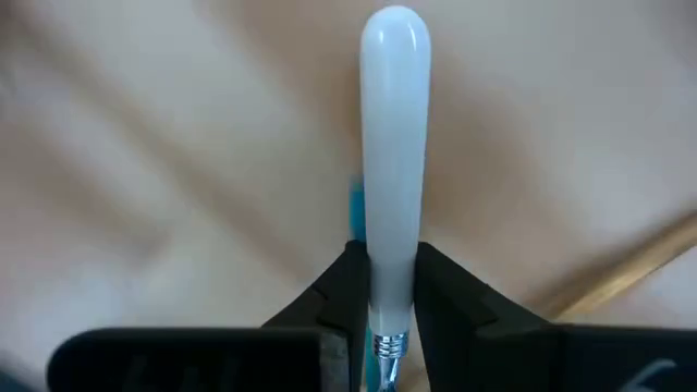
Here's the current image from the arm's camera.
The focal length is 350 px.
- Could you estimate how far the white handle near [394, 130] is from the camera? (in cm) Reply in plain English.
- Seen from the camera, the white handle near [394, 130] lies at a depth of 8.3cm.
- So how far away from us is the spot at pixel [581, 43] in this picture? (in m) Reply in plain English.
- The distance between the lens and the spot at pixel [581, 43] is 0.101m.
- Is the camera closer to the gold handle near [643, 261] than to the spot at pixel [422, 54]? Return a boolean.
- false
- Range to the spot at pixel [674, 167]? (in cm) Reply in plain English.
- The z-distance from the camera to the spot at pixel [674, 167] is 11.3cm.
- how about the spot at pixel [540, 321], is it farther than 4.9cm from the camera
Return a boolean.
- true
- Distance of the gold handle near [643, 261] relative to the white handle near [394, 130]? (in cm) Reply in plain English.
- Measured in 3D, the distance from the white handle near [394, 130] to the gold handle near [643, 261] is 10.6cm.
